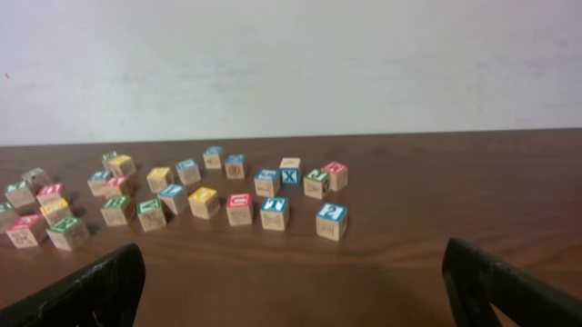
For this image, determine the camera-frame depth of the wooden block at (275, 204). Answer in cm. 38.0
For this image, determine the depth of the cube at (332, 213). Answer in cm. 35.4
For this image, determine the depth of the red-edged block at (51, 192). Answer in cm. 45.0
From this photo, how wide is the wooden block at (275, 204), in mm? 34
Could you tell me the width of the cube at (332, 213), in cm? 3.6
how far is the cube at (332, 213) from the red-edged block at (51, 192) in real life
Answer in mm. 429
